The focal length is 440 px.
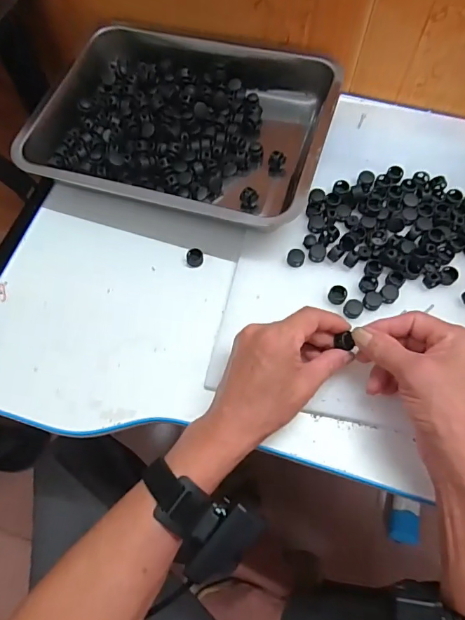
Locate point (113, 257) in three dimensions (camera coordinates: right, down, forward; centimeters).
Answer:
(-12.5, -5.5, 46.1)

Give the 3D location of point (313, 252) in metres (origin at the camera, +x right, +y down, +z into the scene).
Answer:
(0.081, -0.057, 0.447)

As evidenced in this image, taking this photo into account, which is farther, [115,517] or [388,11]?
[388,11]

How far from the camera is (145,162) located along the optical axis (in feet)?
1.54

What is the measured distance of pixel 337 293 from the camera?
42.8 cm

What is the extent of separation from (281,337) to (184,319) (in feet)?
0.43

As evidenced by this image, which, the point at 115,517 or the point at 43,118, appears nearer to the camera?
the point at 115,517

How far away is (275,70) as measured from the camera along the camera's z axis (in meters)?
0.54

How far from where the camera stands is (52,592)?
0.933ft

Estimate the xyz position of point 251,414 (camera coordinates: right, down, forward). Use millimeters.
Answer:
(15, 81, 334)

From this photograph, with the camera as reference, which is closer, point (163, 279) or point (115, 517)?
point (115, 517)

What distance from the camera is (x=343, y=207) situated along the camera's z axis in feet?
1.53

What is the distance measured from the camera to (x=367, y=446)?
38.2 centimetres

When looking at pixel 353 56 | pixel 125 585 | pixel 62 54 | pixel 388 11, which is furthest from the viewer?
pixel 62 54

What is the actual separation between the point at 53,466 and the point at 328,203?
1.591 feet

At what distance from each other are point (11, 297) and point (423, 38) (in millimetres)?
510

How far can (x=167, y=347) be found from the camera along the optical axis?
420mm

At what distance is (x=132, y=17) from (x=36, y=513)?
636 mm

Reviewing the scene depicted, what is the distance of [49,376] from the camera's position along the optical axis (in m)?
0.41

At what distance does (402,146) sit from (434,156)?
37mm

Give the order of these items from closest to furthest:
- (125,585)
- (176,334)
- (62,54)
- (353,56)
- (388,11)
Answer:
1. (125,585)
2. (176,334)
3. (388,11)
4. (353,56)
5. (62,54)

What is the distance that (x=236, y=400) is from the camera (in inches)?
13.32

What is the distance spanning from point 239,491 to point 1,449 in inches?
21.60
